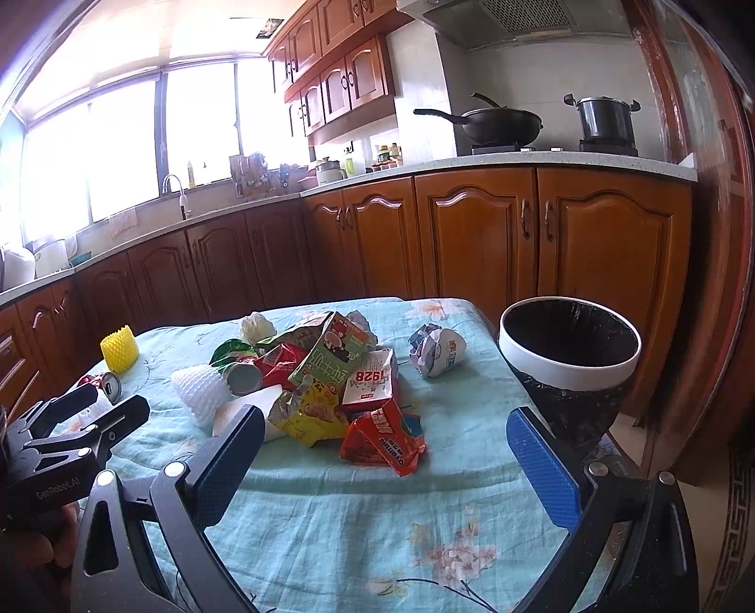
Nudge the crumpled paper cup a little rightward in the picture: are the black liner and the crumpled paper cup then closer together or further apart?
Closer together.

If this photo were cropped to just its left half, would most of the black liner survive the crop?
No.

